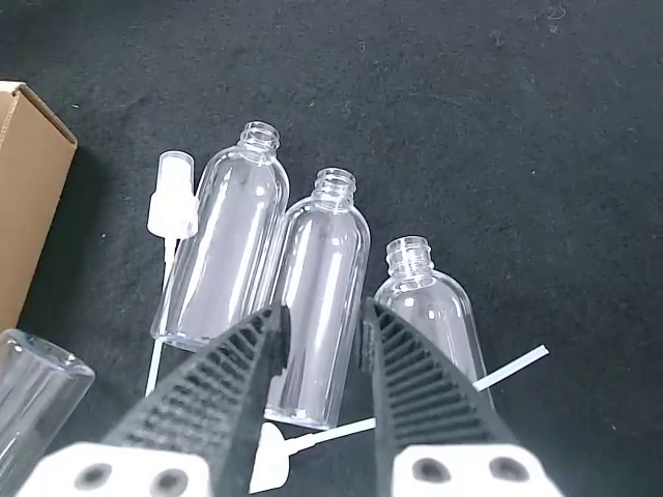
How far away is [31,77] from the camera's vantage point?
10.84 inches

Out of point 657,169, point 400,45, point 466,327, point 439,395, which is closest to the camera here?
point 439,395

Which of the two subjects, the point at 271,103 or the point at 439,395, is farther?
the point at 271,103

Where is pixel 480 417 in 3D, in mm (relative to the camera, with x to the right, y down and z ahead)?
(29, 33, 89)

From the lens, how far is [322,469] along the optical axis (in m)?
0.19

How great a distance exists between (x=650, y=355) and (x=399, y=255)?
112 mm

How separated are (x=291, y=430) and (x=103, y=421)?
0.08m

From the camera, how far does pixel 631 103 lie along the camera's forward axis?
0.23 metres

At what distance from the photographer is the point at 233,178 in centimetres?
20.7

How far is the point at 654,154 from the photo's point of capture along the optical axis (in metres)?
0.22

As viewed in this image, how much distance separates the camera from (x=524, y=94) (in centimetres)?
24.0

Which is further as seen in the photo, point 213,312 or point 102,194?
point 102,194

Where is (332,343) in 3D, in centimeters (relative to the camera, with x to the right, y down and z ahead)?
(0.3, 3.9, 18.5)

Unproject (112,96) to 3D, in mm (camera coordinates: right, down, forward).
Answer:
(-120, -83, 266)

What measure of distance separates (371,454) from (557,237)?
12.6cm

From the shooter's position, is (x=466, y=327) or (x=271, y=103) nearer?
(x=466, y=327)

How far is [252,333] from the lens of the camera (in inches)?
4.86

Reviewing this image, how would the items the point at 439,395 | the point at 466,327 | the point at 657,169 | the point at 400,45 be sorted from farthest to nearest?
the point at 400,45
the point at 657,169
the point at 466,327
the point at 439,395

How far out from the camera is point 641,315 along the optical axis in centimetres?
20.0

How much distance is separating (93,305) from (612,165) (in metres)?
0.26

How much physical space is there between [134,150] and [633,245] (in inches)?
9.77

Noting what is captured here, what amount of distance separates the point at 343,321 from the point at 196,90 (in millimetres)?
158

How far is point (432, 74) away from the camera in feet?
0.82
